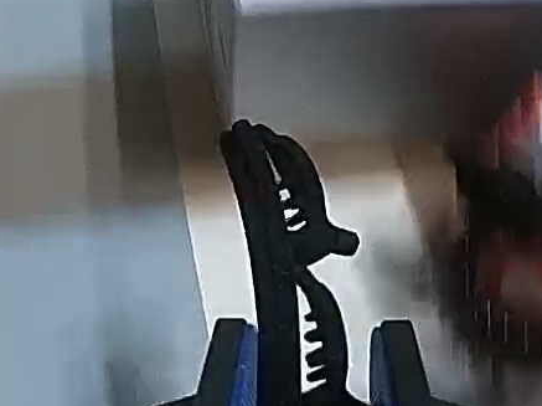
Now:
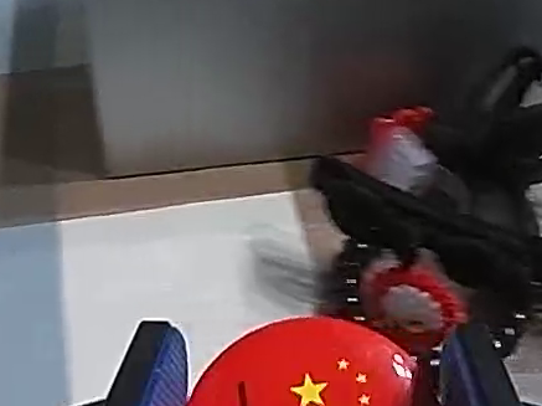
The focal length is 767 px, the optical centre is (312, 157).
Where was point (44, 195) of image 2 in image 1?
[168, 184]
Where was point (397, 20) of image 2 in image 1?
[508, 27]
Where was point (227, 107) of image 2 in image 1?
[349, 104]
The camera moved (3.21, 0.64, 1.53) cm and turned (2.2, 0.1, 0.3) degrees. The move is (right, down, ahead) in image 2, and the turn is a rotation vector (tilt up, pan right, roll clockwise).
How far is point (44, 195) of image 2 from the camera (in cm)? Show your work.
Same point in image 1: (168, 184)
Lens distortion: too large to triangulate
Estimated depth ~ 20.2 cm
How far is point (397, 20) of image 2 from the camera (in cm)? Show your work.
Same point in image 1: (508, 27)
Lens distortion: too large to triangulate
Estimated depth ~ 18.8 cm
